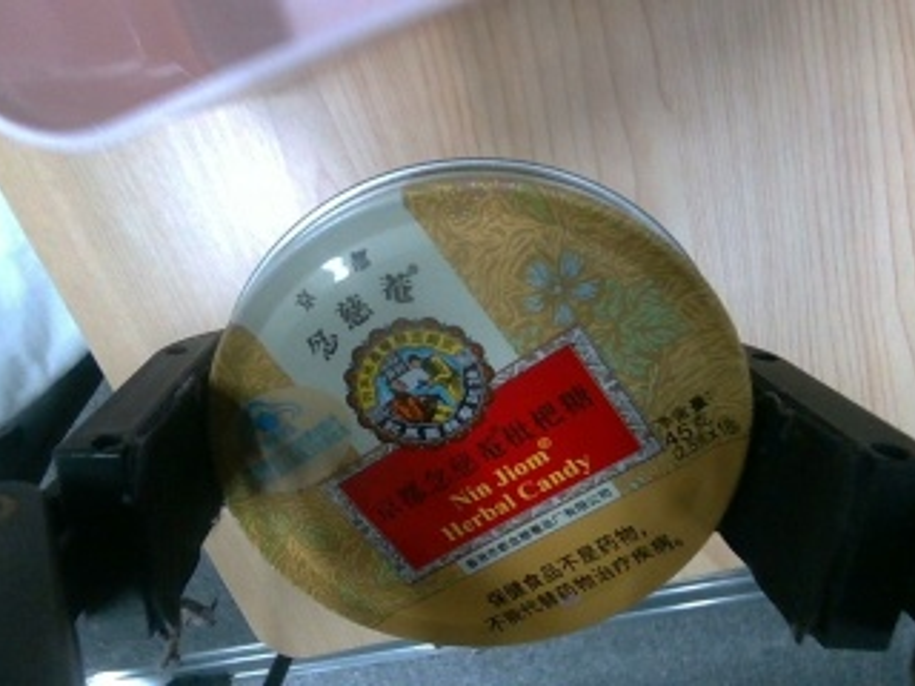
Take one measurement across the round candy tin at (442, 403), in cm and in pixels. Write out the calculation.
Real size ≈ 6.9 cm
Edge pixels: (215, 403), (750, 403)
Apparent size = 750 − 215 = 535 px
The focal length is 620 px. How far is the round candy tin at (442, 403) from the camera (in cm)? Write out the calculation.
Distance from the camera = focal length × real size / apparent size = 620 × 6.9 / 535 = 8.0 cm
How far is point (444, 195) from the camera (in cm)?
6.9
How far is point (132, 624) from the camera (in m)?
0.07
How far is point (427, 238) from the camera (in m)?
0.07
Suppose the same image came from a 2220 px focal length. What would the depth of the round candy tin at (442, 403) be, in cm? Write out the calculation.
Distance from the camera = focal length × real size / apparent size = 2220 × 6.9 / 535 = 28.6 cm
